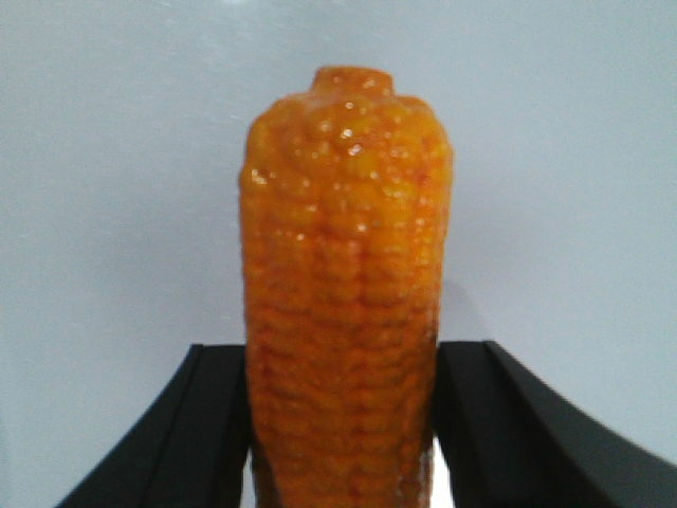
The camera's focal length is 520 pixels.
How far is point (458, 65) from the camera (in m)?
0.194
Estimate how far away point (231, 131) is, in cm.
19.8
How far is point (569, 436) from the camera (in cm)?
7.9
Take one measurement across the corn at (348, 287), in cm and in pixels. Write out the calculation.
Actual size ≈ 3.9 cm
Endpoints: (245, 287), (439, 287)
Size in pixels = 439 - 245 = 194 px
